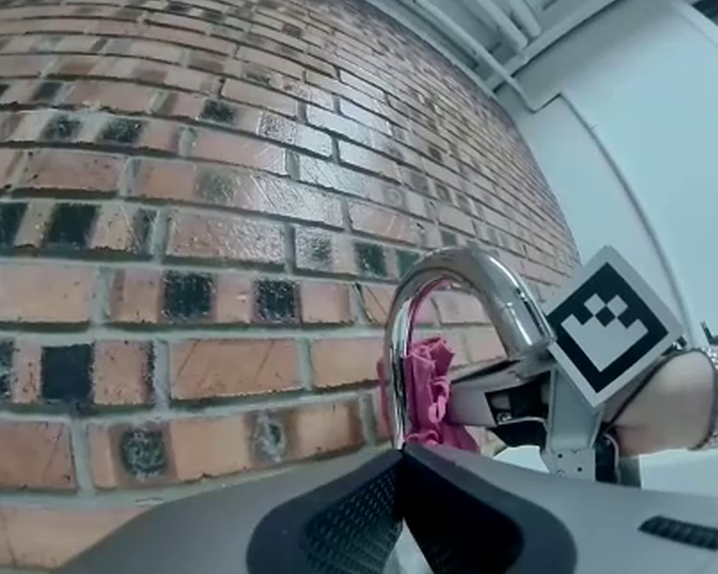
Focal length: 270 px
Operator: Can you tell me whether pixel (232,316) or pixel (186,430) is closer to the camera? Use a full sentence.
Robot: Checking pixel (232,316) against pixel (186,430), the one with less depth is pixel (186,430).
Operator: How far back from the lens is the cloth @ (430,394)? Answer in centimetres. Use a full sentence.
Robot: The range from the camera to the cloth @ (430,394) is 18.9 cm.
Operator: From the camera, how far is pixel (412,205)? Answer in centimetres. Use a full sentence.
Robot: The scene depth at pixel (412,205) is 43.5 cm.
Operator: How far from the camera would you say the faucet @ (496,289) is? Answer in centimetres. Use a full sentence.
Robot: Looking through the camera, the faucet @ (496,289) is about 11.2 cm away.
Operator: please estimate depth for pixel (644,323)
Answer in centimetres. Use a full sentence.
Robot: Seen from the camera, pixel (644,323) lies at a depth of 9.1 cm.
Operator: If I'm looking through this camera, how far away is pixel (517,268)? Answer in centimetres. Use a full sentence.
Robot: The distance between the camera and pixel (517,268) comes out to 58.5 cm.
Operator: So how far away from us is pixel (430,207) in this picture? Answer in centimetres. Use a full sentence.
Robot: Along the camera's viewing axis, pixel (430,207) is 46.2 cm out.
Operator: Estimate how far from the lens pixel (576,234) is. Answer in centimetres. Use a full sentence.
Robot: Pixel (576,234) lies at roughly 118.0 cm from the camera.
